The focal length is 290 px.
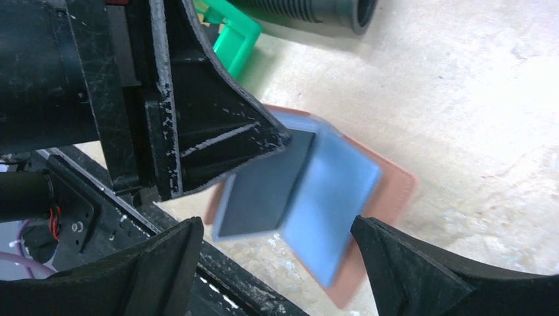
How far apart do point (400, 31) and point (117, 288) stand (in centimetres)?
24.7

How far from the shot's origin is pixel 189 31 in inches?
4.35

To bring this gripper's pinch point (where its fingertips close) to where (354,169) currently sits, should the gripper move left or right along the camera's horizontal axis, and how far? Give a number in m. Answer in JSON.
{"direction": "right", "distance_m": 0.044}

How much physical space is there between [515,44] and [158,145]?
0.788ft

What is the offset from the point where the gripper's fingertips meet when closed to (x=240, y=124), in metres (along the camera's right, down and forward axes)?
(-0.021, -0.046, 0.002)

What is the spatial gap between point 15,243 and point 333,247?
0.50 m

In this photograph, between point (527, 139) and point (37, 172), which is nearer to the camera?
point (527, 139)

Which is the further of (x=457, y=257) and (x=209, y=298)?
(x=209, y=298)

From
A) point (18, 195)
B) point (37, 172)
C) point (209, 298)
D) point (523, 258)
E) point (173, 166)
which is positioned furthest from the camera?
point (37, 172)

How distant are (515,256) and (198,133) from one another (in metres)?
0.23

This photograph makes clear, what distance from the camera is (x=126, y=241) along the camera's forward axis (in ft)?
1.11

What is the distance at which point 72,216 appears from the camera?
36.5 centimetres

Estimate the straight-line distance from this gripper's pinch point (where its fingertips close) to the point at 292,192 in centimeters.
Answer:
6.8

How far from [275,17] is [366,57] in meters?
0.10

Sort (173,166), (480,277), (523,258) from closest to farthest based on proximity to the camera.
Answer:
(480,277)
(173,166)
(523,258)

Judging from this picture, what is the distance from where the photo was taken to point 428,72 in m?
0.22

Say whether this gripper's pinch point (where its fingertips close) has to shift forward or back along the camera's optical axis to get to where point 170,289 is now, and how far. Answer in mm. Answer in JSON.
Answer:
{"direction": "back", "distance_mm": 45}

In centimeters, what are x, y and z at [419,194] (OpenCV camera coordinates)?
(10.4, 2.5, 22.0)

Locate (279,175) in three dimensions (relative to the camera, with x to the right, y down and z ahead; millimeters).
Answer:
(-4, 9, 201)

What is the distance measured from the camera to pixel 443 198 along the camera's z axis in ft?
0.70

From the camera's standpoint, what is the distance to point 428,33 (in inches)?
8.63

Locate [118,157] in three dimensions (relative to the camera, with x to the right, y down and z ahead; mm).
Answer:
(-64, -2, 109)

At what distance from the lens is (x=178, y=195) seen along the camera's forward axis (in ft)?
0.44

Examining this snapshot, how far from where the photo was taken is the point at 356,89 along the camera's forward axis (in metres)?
0.24

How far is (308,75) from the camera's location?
10.11 inches

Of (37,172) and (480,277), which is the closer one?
(480,277)

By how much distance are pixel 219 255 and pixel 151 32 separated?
23.8 centimetres
